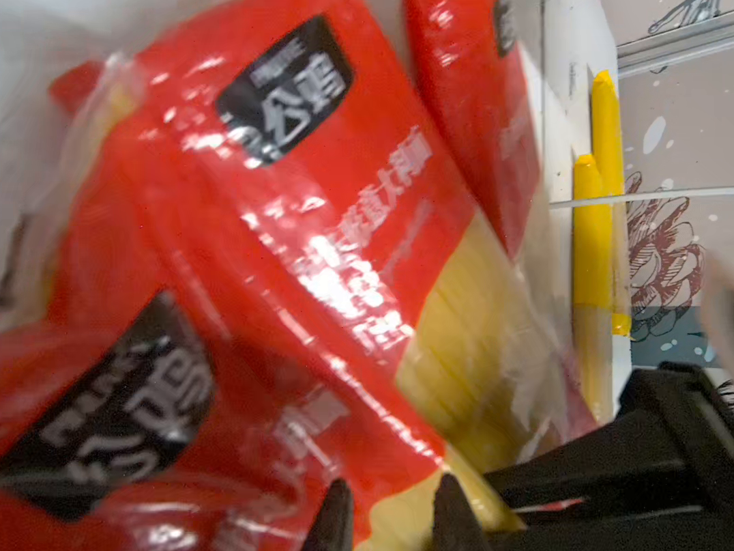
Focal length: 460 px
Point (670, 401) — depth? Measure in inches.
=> 6.0in.
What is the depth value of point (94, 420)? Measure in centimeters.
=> 8.8cm.
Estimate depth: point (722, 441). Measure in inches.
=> 5.6in.
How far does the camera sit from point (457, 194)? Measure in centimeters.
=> 16.5cm.
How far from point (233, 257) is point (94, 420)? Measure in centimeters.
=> 3.7cm.
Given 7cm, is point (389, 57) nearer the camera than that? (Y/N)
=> N.
